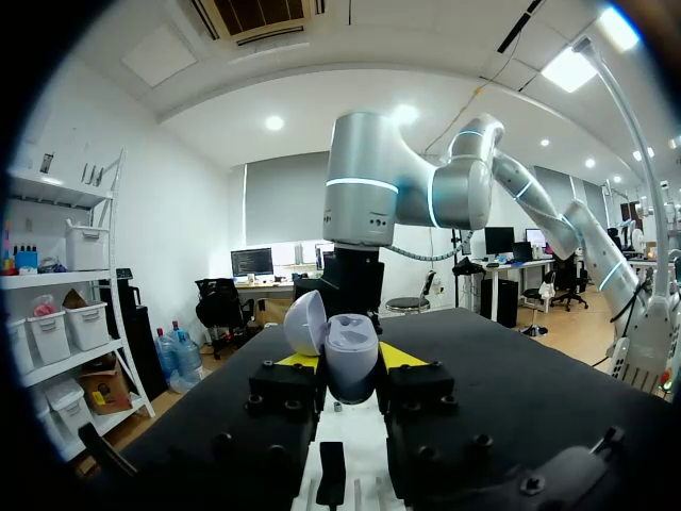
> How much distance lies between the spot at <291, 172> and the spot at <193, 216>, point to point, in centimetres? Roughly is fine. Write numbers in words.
one hundred forty-eight centimetres
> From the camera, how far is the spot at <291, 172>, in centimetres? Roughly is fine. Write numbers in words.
two hundred ninety-three centimetres
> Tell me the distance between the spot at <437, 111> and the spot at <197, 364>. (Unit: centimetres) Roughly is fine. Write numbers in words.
three hundred thirty-two centimetres
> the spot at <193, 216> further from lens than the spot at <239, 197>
nope
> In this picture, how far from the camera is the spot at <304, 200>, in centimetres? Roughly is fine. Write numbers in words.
two hundred ninety-three centimetres
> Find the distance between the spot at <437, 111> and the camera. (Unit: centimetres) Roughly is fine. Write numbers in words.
one hundred ninety-one centimetres
